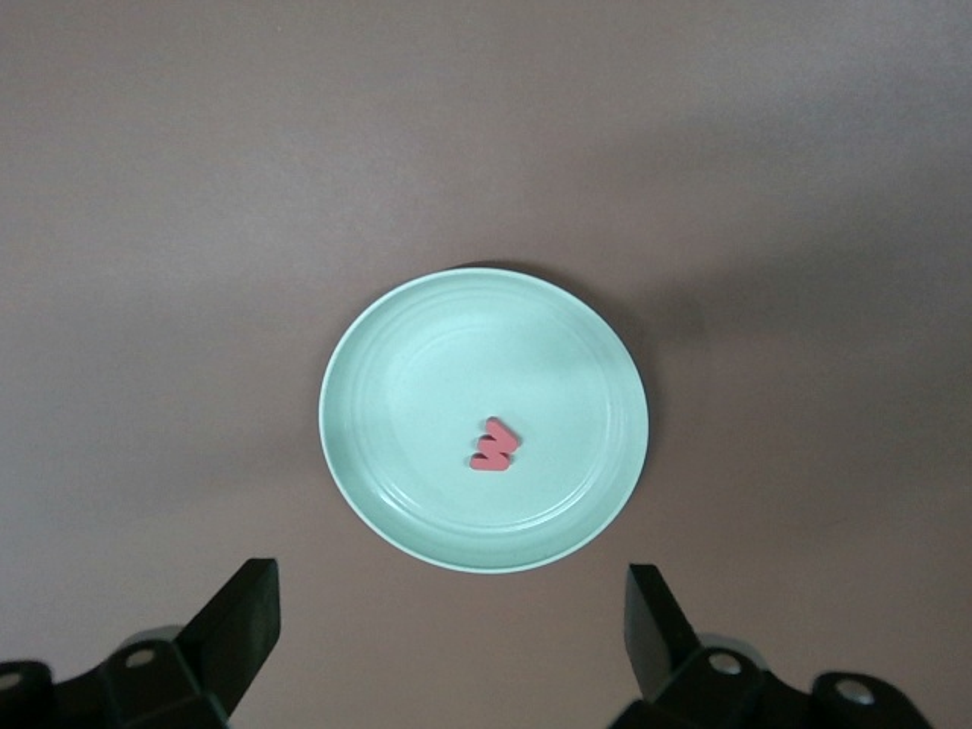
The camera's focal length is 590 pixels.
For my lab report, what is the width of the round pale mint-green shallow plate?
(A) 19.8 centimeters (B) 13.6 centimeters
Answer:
(A)
